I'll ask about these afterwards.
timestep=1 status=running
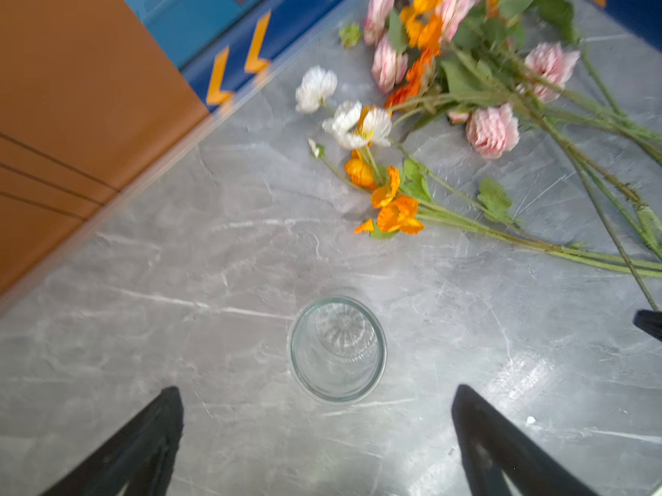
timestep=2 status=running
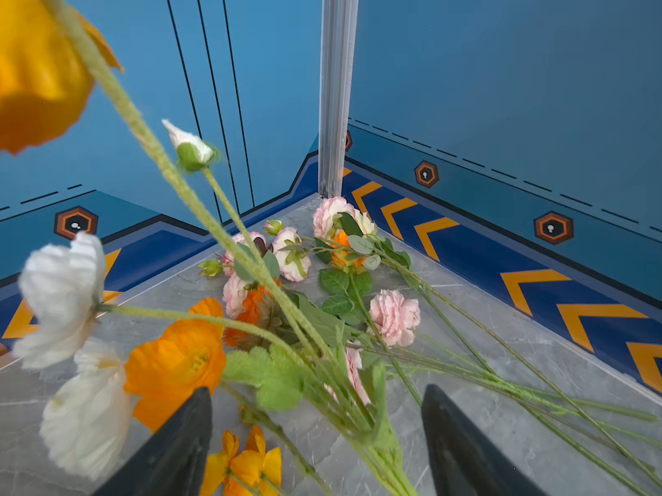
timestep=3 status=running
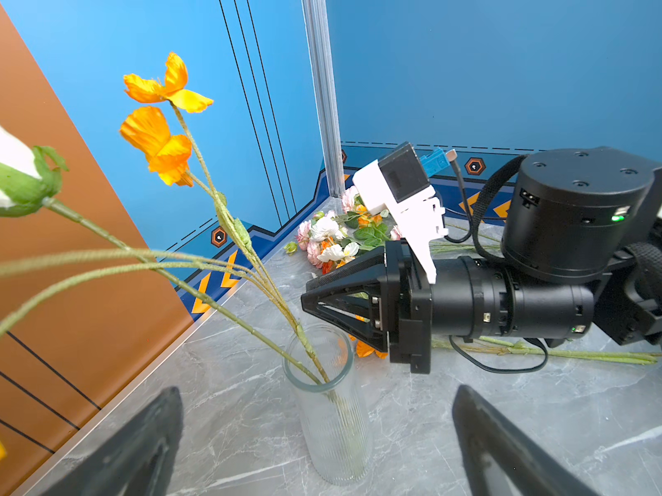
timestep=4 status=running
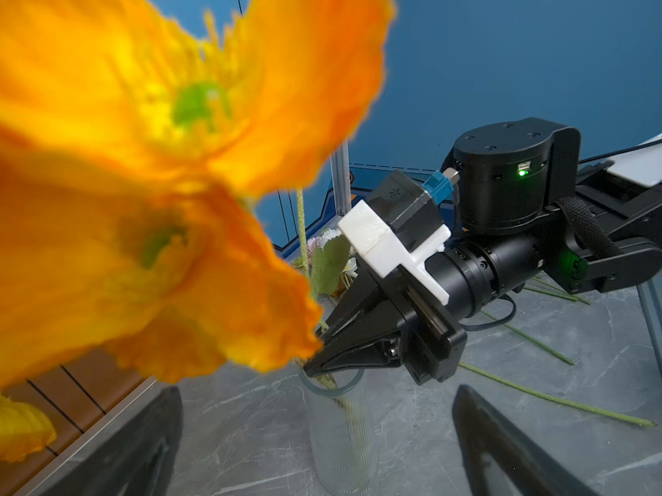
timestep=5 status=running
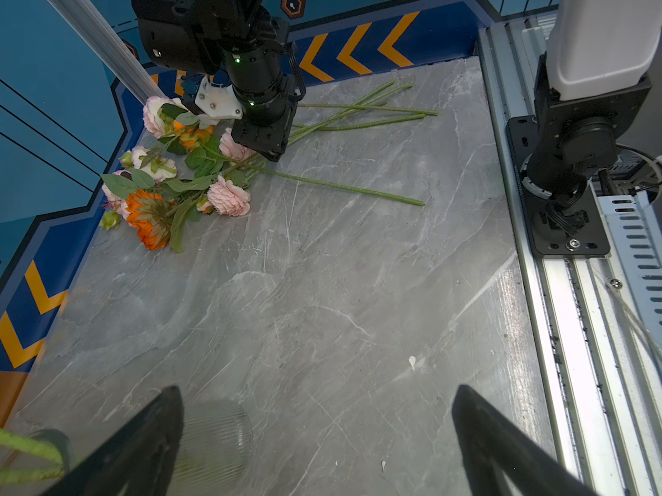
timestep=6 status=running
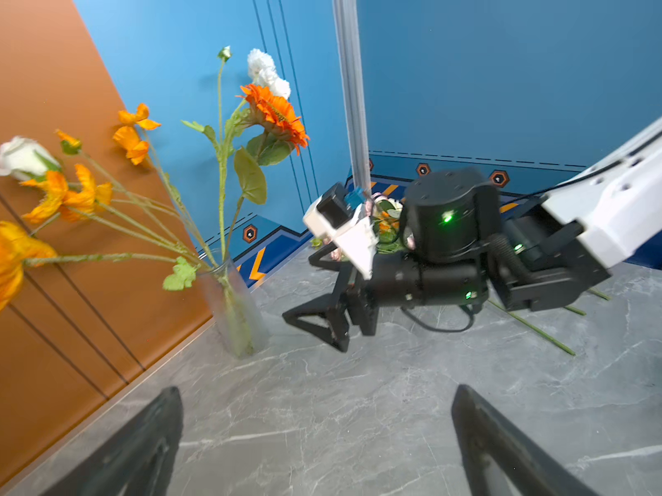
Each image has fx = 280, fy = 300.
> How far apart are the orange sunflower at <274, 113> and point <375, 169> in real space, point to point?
635 millimeters
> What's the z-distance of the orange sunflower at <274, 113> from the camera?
356 millimeters
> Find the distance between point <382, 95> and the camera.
804 millimeters
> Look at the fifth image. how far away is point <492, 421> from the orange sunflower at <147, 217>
475 millimeters
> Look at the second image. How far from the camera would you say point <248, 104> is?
443 millimeters
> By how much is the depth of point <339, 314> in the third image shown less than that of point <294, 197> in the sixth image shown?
554 millimeters
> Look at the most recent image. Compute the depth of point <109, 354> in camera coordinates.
526 millimeters
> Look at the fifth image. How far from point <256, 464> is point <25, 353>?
462 millimeters
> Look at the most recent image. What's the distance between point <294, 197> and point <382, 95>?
375 millimeters
